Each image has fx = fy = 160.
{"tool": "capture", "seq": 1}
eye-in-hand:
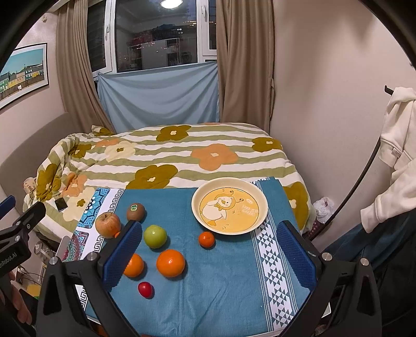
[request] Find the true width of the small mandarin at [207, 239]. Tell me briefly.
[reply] Just about 0.038 m.
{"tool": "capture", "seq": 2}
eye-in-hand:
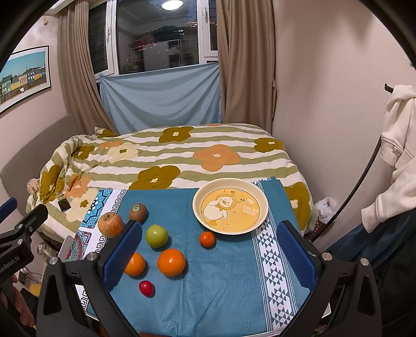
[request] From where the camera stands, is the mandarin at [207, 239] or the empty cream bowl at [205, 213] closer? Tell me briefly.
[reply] The mandarin, I think.
